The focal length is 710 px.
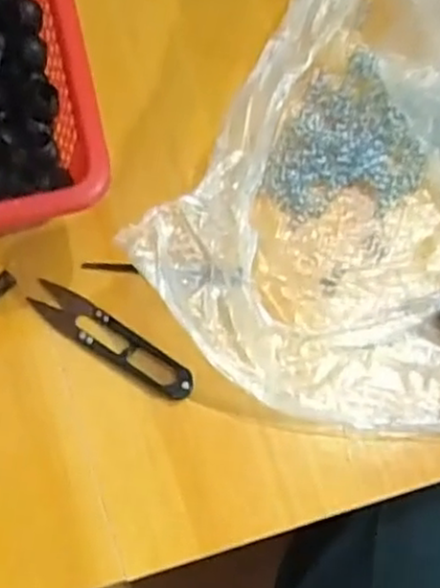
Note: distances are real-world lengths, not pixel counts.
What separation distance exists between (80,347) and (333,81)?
21.5 cm

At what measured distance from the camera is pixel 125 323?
0.391 metres

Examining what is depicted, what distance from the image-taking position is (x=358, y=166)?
0.432m

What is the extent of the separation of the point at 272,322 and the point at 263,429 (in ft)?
0.190

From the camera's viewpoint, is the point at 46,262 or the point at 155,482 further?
the point at 46,262

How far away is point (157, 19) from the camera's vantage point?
18.34 inches

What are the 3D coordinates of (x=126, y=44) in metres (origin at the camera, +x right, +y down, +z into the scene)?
(-0.058, -0.142, 0.456)

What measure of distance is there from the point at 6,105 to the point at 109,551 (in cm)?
24.4

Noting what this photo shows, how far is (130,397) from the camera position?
1.230ft

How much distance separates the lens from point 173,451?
0.368 meters

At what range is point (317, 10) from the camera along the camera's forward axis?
1.359ft

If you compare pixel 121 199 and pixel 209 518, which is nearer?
pixel 209 518

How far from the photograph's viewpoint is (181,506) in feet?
1.171

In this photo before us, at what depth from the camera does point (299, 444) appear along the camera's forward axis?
0.374 meters

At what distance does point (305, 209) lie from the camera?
0.424 metres

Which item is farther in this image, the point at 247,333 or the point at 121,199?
the point at 121,199

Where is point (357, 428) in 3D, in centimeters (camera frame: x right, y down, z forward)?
(7.3, 7.3, 37.8)

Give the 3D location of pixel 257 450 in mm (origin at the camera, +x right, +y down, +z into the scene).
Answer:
(20, 84, 372)

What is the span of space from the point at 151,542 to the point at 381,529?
157mm

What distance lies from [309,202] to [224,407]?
0.417 feet

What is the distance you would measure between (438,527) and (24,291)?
292 millimetres
